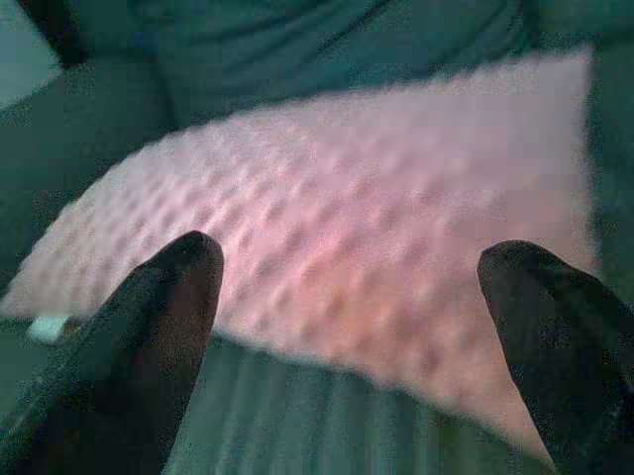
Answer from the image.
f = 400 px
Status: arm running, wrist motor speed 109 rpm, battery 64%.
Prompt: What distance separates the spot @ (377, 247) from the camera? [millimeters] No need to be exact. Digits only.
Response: 163

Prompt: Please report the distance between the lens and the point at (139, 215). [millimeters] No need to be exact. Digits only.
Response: 263

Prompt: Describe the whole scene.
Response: A pink, bumpy-textured soft item is spread across a dark green or teal seat, with a small white tag near its left end. Two dark gripper fingers reach in from the lower left and right. The picture is somewhat blurry and dim.

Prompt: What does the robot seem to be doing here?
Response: Handling a soft pink item

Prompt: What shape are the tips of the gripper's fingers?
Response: The fingertips are rounded and narrow.

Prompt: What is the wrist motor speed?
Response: 109 rpm

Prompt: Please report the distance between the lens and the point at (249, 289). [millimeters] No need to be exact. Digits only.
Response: 203

